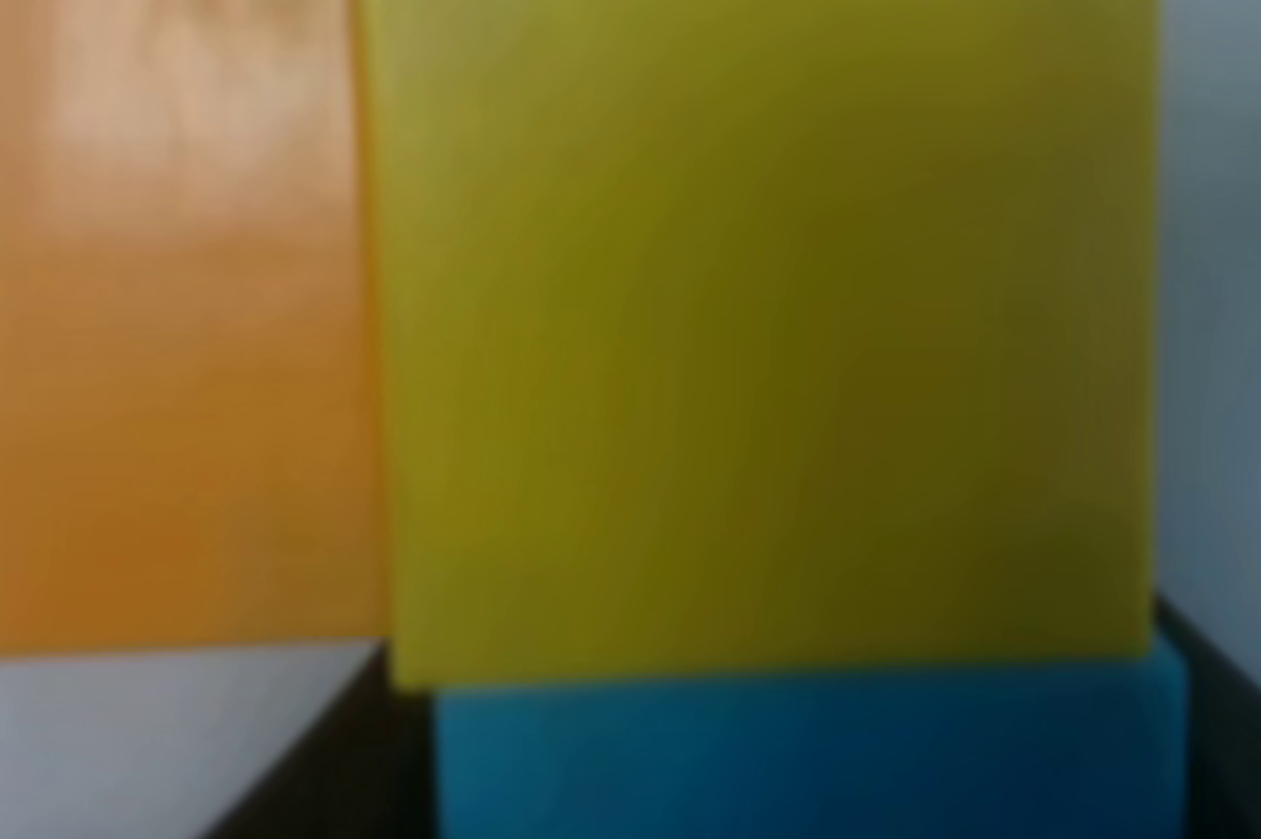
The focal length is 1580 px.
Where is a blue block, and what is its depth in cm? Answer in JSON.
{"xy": [811, 771], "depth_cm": 8.8}
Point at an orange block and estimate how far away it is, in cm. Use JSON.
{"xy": [112, 244], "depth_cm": 8.6}
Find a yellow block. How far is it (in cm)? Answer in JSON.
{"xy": [771, 286], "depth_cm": 8.4}
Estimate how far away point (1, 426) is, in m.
0.09
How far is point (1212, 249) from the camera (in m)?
0.13
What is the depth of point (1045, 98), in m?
0.08
